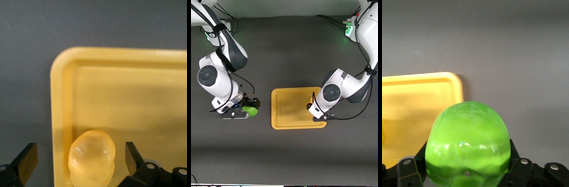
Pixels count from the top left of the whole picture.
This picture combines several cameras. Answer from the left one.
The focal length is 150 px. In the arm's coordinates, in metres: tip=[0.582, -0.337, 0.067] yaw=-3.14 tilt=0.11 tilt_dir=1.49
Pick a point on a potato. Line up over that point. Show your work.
Potato: at (91, 158)
Spot straight below the gripper: (83, 136)
Offset right in the picture ≈ 0.010 m
Offset up in the picture ≈ -0.021 m
Picture right, in the arm's axes = (cos(yaw), sin(yaw)) = (cos(-3.14), sin(-3.14)) = (-1.000, -0.002)
Picture up, in the arm's axes = (-sin(yaw), cos(yaw)) = (0.002, -1.000)
Move = offset right × picture right + offset up × picture up = 0.010 × (-1.000, -0.002) + (-0.021) × (0.002, -1.000) = (-0.010, 0.021) m
New position = tip + move = (0.582, -0.337) + (-0.010, 0.021) = (0.572, -0.316) m
Distance to move = √((-0.010)² + 0.021²) = 0.023 m
Lined up before moving (within 0.02 m)? 0.023 ≥ 0.02, so no
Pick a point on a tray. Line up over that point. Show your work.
Tray: at (140, 98)
Spot straight below the gripper: (83, 136)
Offset right in the picture ≈ 0.084 m
Offset up in the picture ≈ 0.044 m
Picture right, in the arm's axes = (cos(yaw), sin(yaw)) = (cos(-3.14), sin(-3.14)) = (-1.000, -0.002)
Picture up, in the arm's axes = (-sin(yaw), cos(yaw)) = (0.002, -1.000)
Move = offset right × picture right + offset up × picture up = 0.084 × (-1.000, -0.002) + 0.044 × (0.002, -1.000) = (-0.084, -0.044) m
New position = tip + move = (0.582, -0.337) + (-0.084, -0.044) = (0.498, -0.381) m
Distance to move = √((-0.084)² + (-0.044)²) = 0.095 m
Lined up before moving (within 0.02 m)? 0.095 ≥ 0.02, so no
